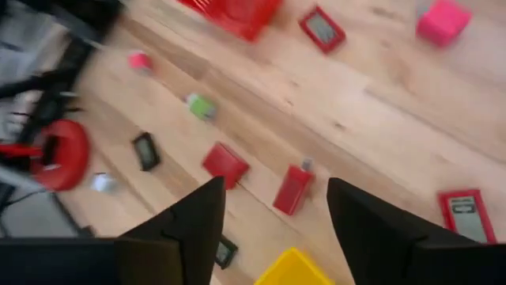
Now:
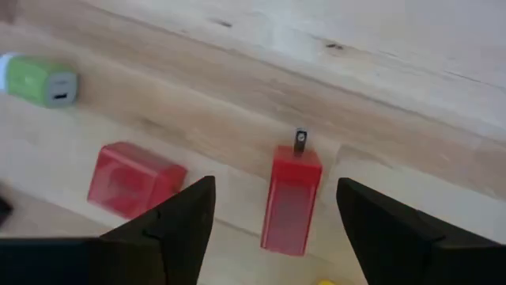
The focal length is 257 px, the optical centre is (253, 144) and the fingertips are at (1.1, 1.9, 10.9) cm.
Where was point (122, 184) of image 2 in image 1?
[219, 161]
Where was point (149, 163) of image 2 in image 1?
[234, 156]
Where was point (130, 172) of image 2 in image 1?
[224, 157]
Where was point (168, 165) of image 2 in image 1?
[241, 160]
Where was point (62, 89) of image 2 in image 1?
[209, 113]
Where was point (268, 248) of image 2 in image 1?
[275, 207]
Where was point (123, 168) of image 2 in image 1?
[222, 154]
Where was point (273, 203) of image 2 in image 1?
[284, 188]
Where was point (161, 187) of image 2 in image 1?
[234, 168]
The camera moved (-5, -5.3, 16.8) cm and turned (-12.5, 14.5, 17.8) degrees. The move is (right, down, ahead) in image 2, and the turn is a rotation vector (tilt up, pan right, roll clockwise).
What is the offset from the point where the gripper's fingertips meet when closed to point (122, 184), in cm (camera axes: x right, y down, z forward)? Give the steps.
In image 1: (219, 161)
Lens distortion: small
With the camera's turn undone = (219, 161) rotated by (12.5, -14.5, -17.8) degrees = (148, 125)
Shift in y = 125 - 184 = -59 px
Pixels from centre = 125 - 144 = -19 px
Depth = (focal length * move down - pixels from centre * move ahead) / shift = (257 * (-5.3) - (-19) * 16.8) / (-59) = (-1362.1 - (-319.2)) / (-59) = -1042.9 / (-59) = 17.7 cm
Right of the camera = (x - centre x) * depth / focal length = (122 - 253) * 17.7 / 257 = -9.0 cm
Down from the camera = (y - centre y) * depth / focal length = (184 - 144) * 17.7 / 257 = 2.8 cm
Offset = (right, down, depth) - fingertips = (-9.0, 2.8, 17.7) - (1.1, 1.9, 10.9) = (-10.1, 0.9, 6.8) cm
Between the fingers? no
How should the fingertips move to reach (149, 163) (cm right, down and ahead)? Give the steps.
In image 1: (234, 156)
Lens distortion: small
With the camera's turn undone = (234, 156) rotated by (12.5, -14.5, -17.8) degrees = (162, 115)
Shift in y = 115 - 163 = -48 px
Pixels from centre = 115 - 144 = -29 px
Depth = (focal length * move down - pixels from centre * move ahead) / shift = (257 * (-5.3) - (-29) * 16.8) / (-48) = (-1362.1 - (-487.2)) / (-48) = -874.9 / (-48) = 18.2 cm
Right of the camera = (x - centre x) * depth / focal length = (149 - 253) * 18.2 / 257 = -7.4 cm
Down from the camera = (y - centre y) * depth / focal length = (163 - 144) * 18.2 / 257 = 1.3 cm
Offset = (right, down, depth) - fingertips = (-7.4, 1.3, 18.2) - (1.1, 1.9, 10.9) = (-8.5, -0.6, 7.3) cm
Between the fingers? no
